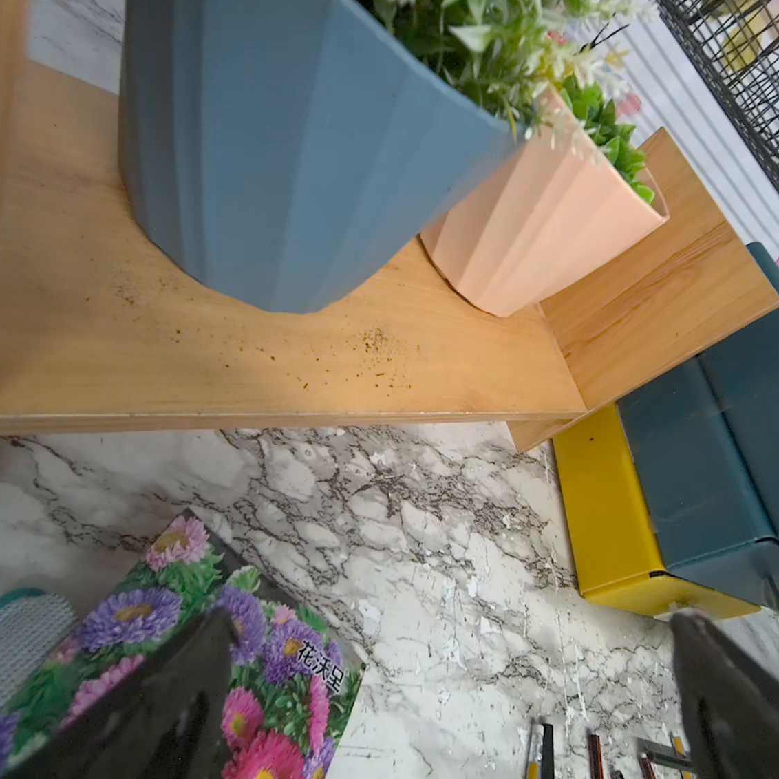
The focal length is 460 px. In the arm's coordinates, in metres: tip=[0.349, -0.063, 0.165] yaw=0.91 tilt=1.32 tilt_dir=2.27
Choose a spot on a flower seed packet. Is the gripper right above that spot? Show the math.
Flower seed packet: at (297, 671)
Going straight down, the gripper lands at: (191, 739)
Error right in the picture ≈ 0.031 m
Error up in the picture ≈ 0.024 m
Picture right, in the arm's axes = (cos(yaw), sin(yaw)) = (cos(0.91), sin(0.91)) = (0.614, 0.790)
Picture up, in the arm's axes = (-sin(yaw), cos(yaw)) = (-0.790, 0.614)
Move = error right * picture right + error up * picture up = 0.031 * (0.614, 0.790) + 0.024 * (-0.790, 0.614) = (0.000, 0.039) m
Goal = tip + move = (0.349, -0.063) + (0.000, 0.039) = (0.349, -0.024) m
Length of the move = sqrt(0.000^2 + 0.039^2) = 0.039 m
Lined up (within 0.02 m)? 0.039 >= 0.02, so no
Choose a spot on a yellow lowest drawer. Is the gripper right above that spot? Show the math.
Yellow lowest drawer: at (623, 574)
Going straight down, the gripper lands at: (191, 739)
Error right in the picture ≈ 0.253 m
Error up in the picture ≈ 0.112 m
Picture right, in the arm's axes = (cos(yaw), sin(yaw)) = (cos(0.91), sin(0.91)) = (0.614, 0.790)
Picture up, in the arm's axes = (-sin(yaw), cos(yaw)) = (-0.790, 0.614)
Move = error right * picture right + error up * picture up = 0.253 * (0.614, 0.790) + 0.112 * (-0.790, 0.614) = (0.067, 0.269) m
Goal = tip + move = (0.349, -0.063) + (0.067, 0.269) = (0.416, 0.206) m
Length of the move = sqrt(0.067^2 + 0.269^2) = 0.277 m
Lined up (within 0.02 m)? 0.277 >= 0.02, so no
